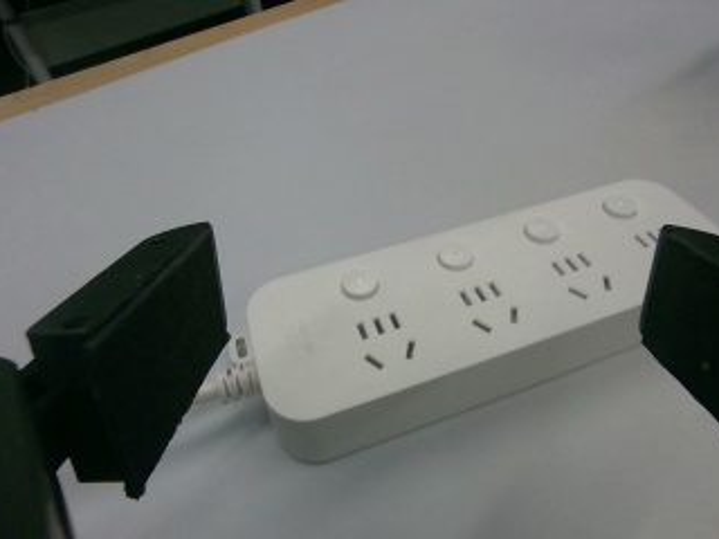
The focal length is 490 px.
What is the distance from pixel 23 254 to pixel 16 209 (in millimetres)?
49

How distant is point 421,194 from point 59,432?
239 millimetres

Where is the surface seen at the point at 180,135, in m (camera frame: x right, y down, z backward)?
(-0.127, -0.096, -0.358)

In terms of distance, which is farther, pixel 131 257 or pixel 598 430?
pixel 598 430

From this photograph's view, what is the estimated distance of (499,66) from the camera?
40.3cm

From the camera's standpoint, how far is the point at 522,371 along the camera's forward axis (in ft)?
0.587

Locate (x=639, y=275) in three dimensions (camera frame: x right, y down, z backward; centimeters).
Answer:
(11.2, 0.2, -18.6)

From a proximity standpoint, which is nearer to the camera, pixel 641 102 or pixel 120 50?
pixel 641 102

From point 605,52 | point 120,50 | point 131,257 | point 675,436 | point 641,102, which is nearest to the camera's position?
point 131,257

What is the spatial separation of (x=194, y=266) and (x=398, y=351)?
98mm

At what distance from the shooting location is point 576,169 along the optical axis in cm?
28.9

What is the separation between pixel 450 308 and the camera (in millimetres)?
183

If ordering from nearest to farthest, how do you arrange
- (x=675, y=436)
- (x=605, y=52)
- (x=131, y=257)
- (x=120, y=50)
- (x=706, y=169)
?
(x=131, y=257)
(x=675, y=436)
(x=706, y=169)
(x=605, y=52)
(x=120, y=50)

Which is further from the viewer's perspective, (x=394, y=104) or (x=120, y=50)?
(x=120, y=50)

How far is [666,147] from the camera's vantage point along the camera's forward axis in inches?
11.80

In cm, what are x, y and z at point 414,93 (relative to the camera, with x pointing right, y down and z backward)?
(4.4, -13.8, -37.9)

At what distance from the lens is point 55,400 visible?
66mm

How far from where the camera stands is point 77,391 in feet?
0.221

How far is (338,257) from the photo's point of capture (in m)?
0.252

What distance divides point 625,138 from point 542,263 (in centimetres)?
17.7

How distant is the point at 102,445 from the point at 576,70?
42.6 cm

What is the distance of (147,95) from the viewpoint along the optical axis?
41.2 centimetres

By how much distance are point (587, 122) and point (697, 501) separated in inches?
10.09
